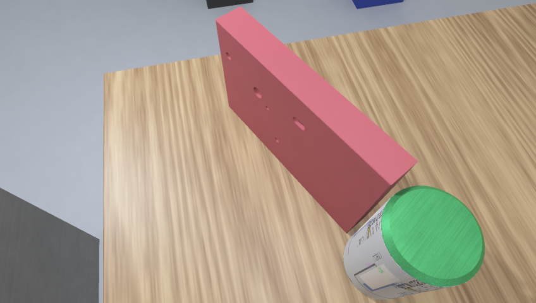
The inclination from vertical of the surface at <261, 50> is 90°.
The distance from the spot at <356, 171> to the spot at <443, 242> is 7 cm.
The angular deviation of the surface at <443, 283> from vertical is 43°.
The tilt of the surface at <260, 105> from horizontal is 90°.
